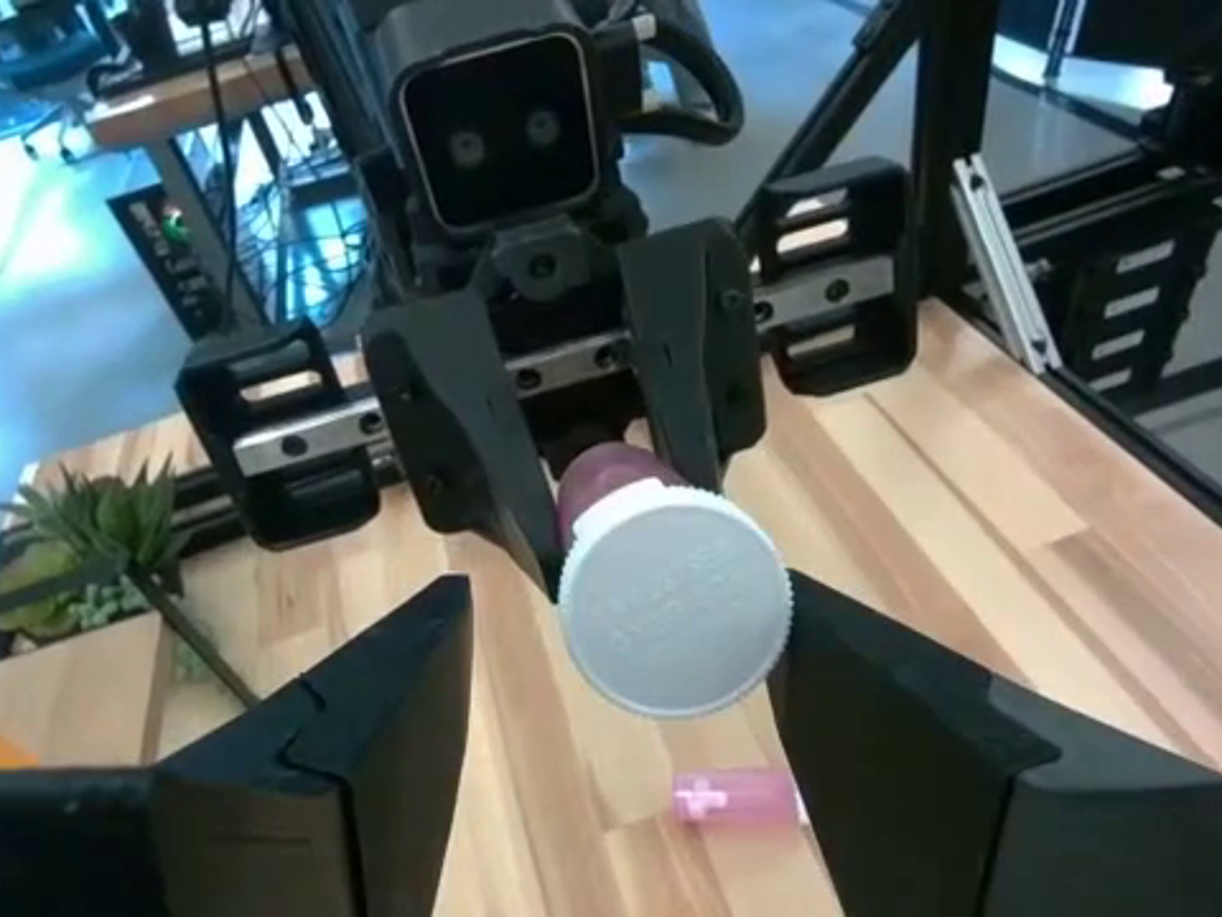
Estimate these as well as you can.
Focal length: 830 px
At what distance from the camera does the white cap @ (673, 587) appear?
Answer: Around 3.6in.
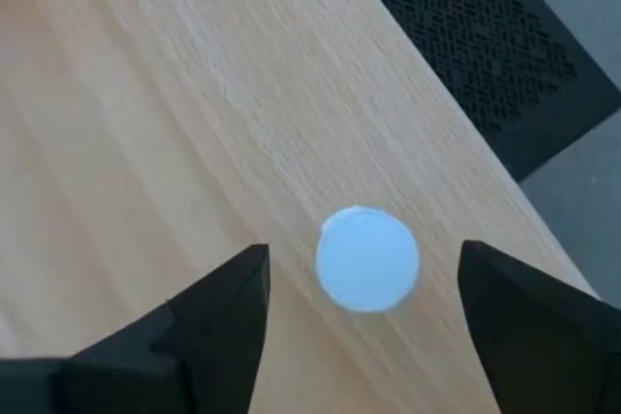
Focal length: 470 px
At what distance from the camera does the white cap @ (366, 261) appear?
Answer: Around 4.6in.
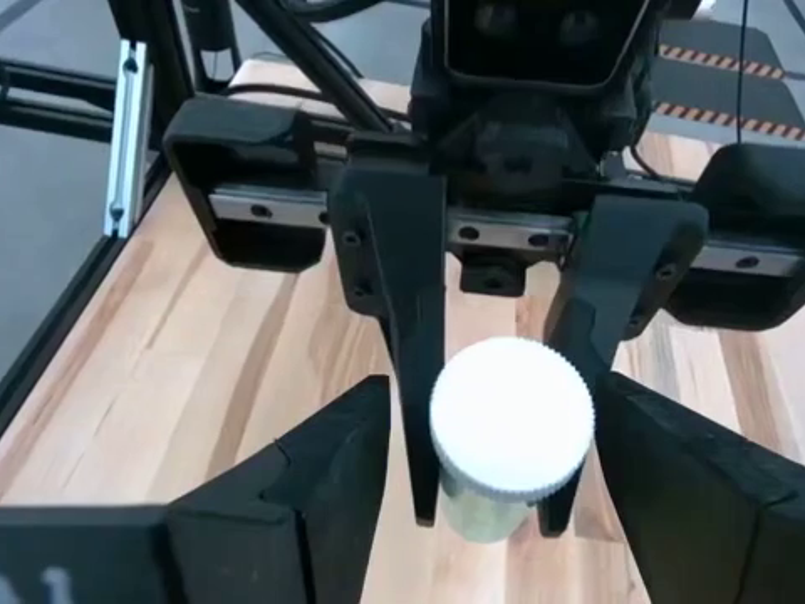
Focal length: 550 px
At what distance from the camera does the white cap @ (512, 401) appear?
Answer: Around 3.5in.
